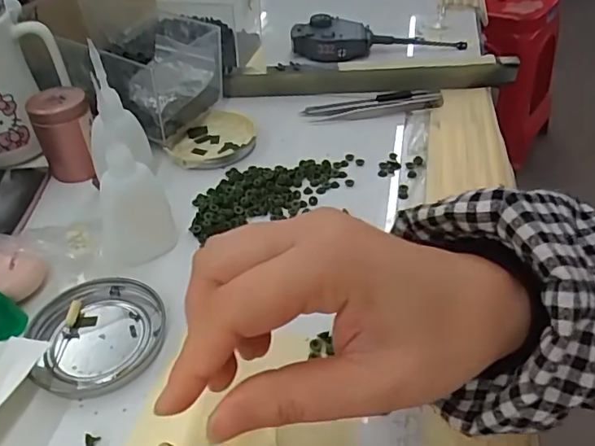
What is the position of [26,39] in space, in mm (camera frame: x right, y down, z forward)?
(-221, -149, 426)

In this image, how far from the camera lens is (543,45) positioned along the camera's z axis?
1.577m

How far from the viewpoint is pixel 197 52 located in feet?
1.550

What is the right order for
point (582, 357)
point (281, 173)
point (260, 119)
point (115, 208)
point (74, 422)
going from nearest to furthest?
point (582, 357)
point (74, 422)
point (115, 208)
point (281, 173)
point (260, 119)

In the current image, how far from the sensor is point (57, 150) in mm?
416

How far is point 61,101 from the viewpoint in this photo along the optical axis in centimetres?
39.9

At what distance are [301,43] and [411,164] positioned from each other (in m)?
0.226

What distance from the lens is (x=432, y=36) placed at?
0.608 m

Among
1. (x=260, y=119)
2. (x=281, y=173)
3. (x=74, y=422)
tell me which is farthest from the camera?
(x=260, y=119)

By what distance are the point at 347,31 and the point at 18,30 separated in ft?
1.046

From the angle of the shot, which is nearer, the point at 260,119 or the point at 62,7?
the point at 260,119

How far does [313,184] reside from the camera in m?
0.413

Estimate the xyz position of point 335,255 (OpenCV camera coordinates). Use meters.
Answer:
(0.012, 0.010, 0.173)

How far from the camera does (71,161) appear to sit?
424 millimetres

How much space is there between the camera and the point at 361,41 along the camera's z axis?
0.573 metres

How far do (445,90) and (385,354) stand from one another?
1.308 feet

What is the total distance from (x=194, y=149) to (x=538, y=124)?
5.302 ft

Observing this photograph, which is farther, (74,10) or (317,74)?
(74,10)

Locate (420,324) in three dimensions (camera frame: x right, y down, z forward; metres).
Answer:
(0.041, 0.034, 0.179)

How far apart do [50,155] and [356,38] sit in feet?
1.090

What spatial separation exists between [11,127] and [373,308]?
0.375 m

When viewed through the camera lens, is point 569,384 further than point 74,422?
No

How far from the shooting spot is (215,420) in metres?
0.172
